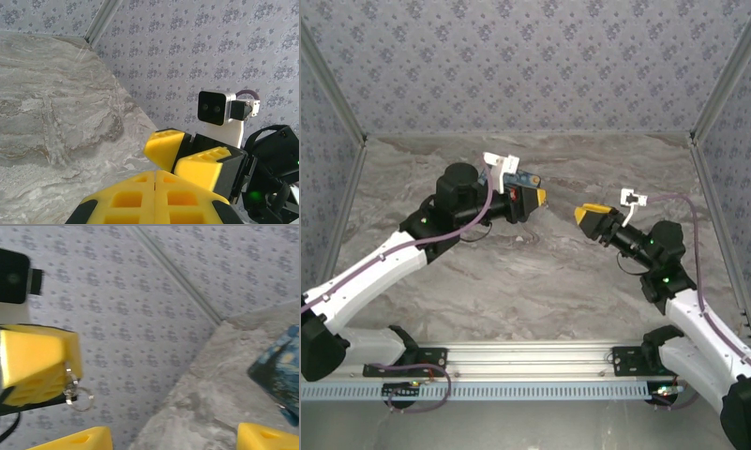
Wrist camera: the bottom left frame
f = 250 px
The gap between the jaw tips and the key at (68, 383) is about 10.8 cm.
